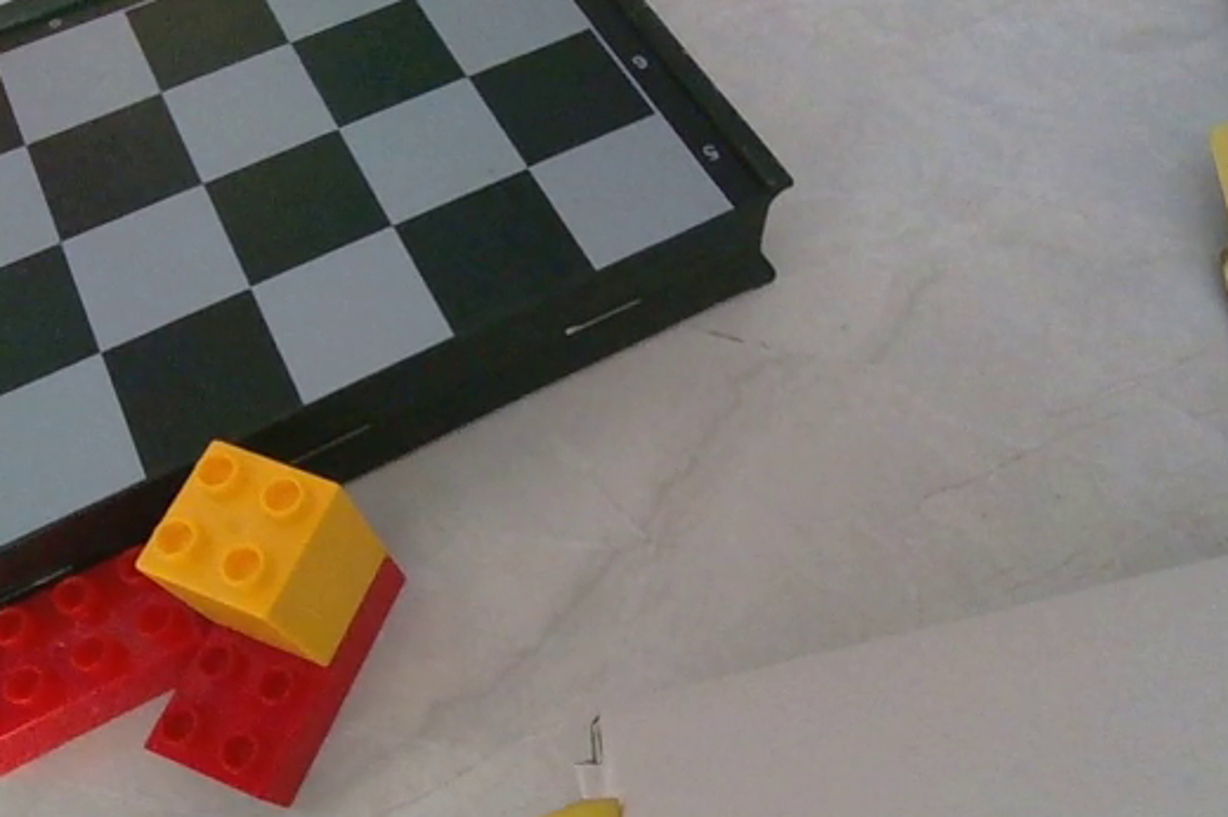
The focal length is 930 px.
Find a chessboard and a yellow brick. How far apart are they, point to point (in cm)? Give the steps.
Chessboard: at (301, 201), depth ~ 24.7 cm
Yellow brick: at (265, 544), depth ~ 18.8 cm
Difference across the image ~ 9.0 cm
Depth difference = 24.7 - 18.8 = 5.9 cm
Straight-line distance = sqrt(difference across the image**2 + depth difference**2) = sqrt(9.0**2 + 5.9**2) = 10.8 cm
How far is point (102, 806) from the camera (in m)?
0.225
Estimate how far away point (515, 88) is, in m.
0.261
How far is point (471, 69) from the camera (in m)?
0.265
